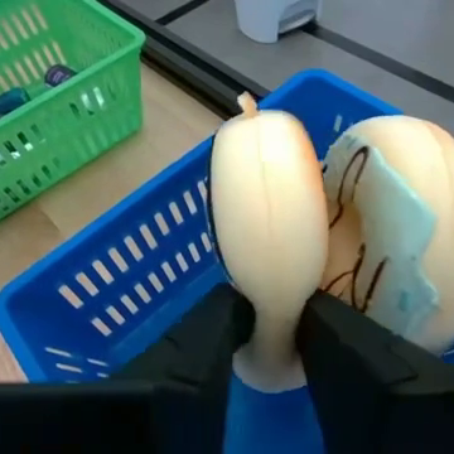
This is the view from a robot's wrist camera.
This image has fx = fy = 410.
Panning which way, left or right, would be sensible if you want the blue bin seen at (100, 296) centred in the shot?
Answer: left
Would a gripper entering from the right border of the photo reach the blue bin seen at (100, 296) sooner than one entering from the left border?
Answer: no
